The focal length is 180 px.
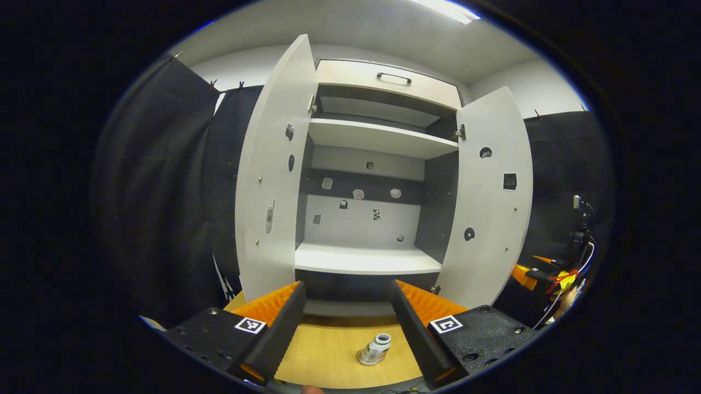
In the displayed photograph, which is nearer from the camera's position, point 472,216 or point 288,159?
point 288,159

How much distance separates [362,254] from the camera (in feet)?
1.931

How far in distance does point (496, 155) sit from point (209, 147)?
1279 mm

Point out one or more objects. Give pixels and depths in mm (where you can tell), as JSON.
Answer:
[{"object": "ceiling light strip", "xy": [446, 10]}, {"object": "cabinet", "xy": [378, 137], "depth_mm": 522}]

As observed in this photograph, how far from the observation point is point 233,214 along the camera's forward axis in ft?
2.688

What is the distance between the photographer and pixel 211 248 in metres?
0.746

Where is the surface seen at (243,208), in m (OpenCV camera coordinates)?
(-0.124, 0.012, 0.177)

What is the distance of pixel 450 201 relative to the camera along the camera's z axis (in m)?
0.512

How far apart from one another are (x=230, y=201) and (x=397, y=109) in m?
0.964

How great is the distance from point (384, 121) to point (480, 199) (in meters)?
0.534

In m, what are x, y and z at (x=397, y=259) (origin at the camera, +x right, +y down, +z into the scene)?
(0.163, 0.232, 0.548)

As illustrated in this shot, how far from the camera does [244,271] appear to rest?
17.9 cm

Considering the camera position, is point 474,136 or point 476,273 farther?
point 474,136

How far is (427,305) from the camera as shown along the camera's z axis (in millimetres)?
95

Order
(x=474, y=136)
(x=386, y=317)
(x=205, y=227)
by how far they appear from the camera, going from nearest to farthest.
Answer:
(x=474, y=136) < (x=386, y=317) < (x=205, y=227)

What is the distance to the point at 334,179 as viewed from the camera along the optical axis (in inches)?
27.84

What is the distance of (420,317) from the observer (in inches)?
3.17

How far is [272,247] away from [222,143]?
90.6 cm
